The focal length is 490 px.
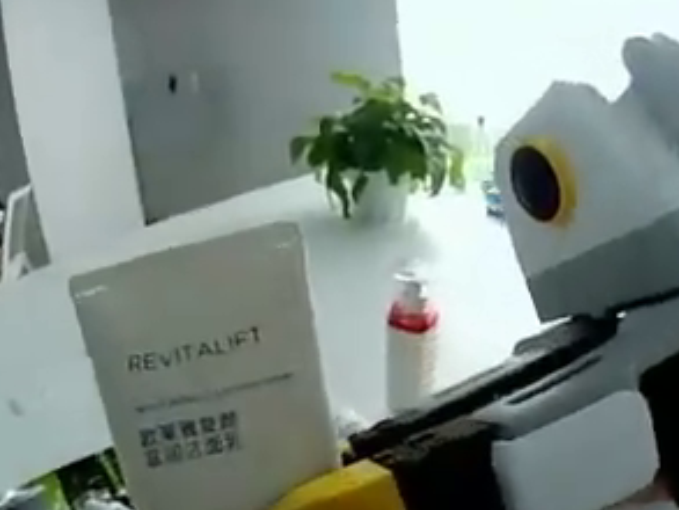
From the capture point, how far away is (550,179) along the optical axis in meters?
0.126

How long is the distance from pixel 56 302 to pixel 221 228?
0.471 m

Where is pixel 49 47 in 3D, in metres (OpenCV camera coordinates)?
(-1.611, -1.335, 2.372)

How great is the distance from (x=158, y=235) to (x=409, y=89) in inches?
28.97

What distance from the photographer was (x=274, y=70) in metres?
2.937

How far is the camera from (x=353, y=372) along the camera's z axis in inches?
21.76

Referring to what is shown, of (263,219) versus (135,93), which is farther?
(135,93)

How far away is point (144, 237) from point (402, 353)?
0.982 metres

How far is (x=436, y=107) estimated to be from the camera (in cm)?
122.5

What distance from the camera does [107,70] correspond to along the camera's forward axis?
8.958 ft

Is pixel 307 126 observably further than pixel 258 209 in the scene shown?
Yes

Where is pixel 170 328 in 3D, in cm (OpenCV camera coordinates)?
(-3.0, 1.3, 8.3)

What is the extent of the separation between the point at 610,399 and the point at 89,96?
3.180 metres

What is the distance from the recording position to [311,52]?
2772mm

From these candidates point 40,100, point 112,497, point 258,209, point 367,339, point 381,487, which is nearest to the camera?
point 381,487

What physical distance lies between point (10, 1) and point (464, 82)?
8.330 ft

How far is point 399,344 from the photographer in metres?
0.398

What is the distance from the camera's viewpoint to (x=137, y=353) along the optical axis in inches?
3.21

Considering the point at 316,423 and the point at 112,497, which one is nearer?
the point at 316,423

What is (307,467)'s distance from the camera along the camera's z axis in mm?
86

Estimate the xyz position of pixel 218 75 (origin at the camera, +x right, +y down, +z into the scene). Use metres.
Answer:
(-0.768, -1.262, 3.157)

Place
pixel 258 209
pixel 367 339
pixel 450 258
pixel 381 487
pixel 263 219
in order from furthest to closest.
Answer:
1. pixel 258 209
2. pixel 263 219
3. pixel 450 258
4. pixel 367 339
5. pixel 381 487

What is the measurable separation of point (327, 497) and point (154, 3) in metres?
4.010
